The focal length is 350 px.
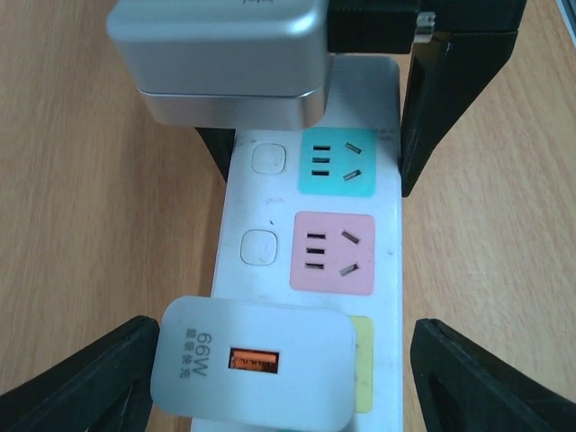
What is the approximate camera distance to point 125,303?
0.178 metres

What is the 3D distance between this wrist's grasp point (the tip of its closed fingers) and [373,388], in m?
0.056

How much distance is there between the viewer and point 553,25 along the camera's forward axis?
0.207m

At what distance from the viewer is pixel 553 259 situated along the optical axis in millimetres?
166

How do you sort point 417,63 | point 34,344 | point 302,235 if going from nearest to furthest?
point 417,63
point 302,235
point 34,344

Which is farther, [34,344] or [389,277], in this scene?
[34,344]

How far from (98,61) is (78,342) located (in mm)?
174

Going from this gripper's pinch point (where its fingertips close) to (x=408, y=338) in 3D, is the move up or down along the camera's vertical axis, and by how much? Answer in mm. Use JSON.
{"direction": "down", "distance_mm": 24}

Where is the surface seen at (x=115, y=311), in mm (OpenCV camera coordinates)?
(-86, 50, 177)

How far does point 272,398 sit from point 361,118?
12.6cm

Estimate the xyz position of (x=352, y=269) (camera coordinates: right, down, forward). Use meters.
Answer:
(0.027, 0.023, 0.143)

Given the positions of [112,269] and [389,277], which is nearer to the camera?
[389,277]

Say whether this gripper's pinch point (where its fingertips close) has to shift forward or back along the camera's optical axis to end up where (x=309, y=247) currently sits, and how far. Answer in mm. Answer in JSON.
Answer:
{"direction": "forward", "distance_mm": 53}

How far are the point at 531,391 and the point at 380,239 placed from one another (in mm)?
91

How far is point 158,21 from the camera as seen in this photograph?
0.067 meters

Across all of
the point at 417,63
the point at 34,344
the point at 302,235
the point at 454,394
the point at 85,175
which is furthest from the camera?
the point at 85,175

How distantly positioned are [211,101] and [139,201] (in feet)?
0.436

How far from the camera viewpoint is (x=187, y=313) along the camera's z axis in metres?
0.092

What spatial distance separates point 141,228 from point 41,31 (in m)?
0.170

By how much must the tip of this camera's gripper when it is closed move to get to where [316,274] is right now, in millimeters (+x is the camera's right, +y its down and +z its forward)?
(12, -9, 49)

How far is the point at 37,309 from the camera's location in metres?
0.181

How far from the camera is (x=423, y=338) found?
88 mm

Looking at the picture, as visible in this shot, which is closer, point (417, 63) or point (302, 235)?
point (417, 63)

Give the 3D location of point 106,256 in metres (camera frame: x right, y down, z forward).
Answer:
(-0.095, 0.023, 0.186)

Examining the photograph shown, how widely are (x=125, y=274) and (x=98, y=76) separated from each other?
132mm

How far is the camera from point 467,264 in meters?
0.169

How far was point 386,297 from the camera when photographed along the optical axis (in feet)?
0.456
